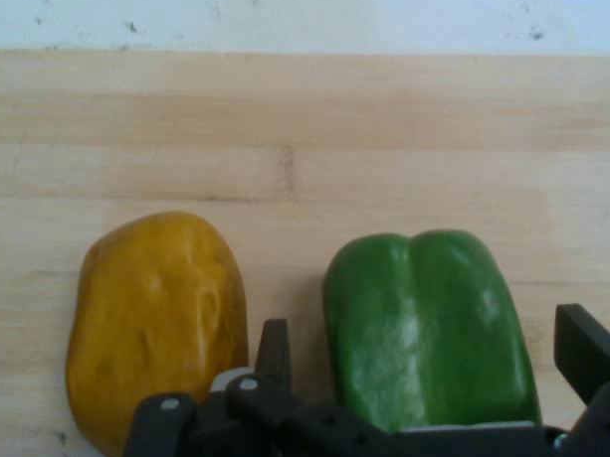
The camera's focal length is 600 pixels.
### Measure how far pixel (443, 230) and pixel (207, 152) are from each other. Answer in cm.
11.2 centimetres

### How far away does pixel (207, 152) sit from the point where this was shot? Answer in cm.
25.9 centimetres

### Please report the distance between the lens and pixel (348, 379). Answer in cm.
17.4 centimetres

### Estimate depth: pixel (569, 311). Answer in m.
0.165 metres

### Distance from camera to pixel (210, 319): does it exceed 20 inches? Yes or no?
No

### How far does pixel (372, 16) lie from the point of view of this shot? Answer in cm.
28.0 centimetres

